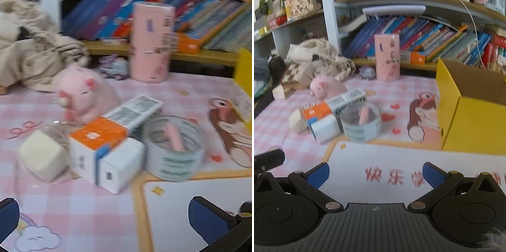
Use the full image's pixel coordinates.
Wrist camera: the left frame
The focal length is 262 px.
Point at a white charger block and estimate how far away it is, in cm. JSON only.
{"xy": [121, 164], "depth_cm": 27.4}
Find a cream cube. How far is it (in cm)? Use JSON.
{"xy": [42, 155], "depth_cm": 29.6}
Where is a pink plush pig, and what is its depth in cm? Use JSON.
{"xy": [84, 95], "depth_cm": 33.1}
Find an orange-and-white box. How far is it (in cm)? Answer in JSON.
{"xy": [98, 147], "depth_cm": 27.9}
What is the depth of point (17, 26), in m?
0.451
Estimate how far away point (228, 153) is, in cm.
35.8
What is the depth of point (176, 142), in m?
0.326
